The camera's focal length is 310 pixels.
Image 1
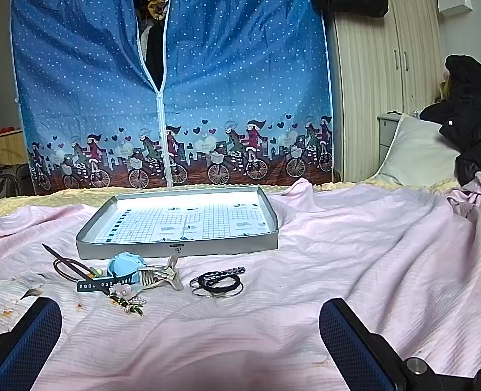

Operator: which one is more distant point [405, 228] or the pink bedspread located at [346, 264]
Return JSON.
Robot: {"answer": "point [405, 228]"}
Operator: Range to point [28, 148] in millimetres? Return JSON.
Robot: {"answer_mm": 1303}
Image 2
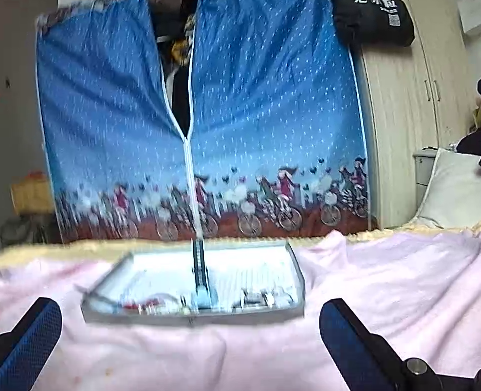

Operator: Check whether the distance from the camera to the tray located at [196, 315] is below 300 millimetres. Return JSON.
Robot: {"answer": false}
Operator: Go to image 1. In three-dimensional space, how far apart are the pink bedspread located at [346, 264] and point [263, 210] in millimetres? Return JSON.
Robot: {"answer_mm": 256}
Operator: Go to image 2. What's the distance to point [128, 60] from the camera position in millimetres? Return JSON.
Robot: {"answer_mm": 1245}
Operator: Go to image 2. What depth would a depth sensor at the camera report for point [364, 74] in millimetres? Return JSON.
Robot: {"answer_mm": 1262}
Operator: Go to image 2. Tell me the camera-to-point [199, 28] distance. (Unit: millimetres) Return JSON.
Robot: {"answer_mm": 1217}
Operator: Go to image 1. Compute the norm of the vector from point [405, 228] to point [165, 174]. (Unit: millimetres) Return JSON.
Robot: {"answer_mm": 1088}
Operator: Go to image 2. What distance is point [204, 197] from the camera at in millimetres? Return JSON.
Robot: {"answer_mm": 1303}
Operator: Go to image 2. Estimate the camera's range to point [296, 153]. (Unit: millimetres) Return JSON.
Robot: {"answer_mm": 1255}
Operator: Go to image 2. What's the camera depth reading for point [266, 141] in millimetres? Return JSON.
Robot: {"answer_mm": 1255}
